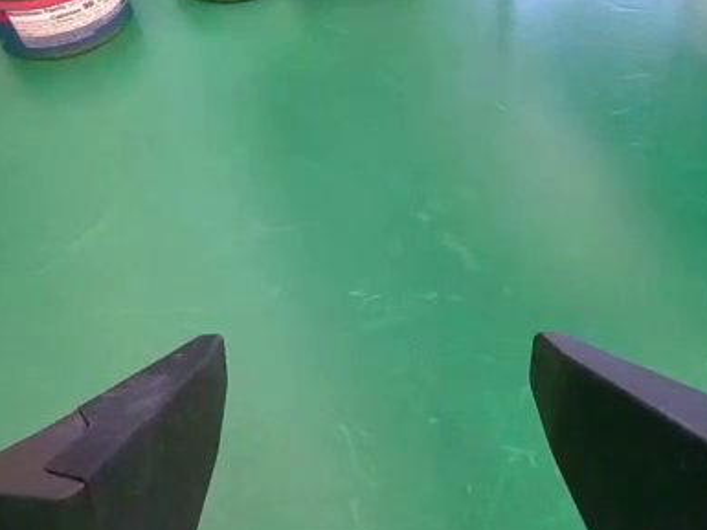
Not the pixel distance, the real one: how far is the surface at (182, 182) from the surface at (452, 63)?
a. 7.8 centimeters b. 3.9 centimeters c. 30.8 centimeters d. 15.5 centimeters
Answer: d
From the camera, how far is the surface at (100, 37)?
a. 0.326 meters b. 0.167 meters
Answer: a
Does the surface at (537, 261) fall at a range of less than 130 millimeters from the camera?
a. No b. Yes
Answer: a
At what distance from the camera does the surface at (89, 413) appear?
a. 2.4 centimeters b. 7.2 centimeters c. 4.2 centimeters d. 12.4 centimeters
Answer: b
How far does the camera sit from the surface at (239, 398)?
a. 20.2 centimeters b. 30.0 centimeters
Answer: a
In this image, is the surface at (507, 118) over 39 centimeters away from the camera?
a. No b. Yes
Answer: a
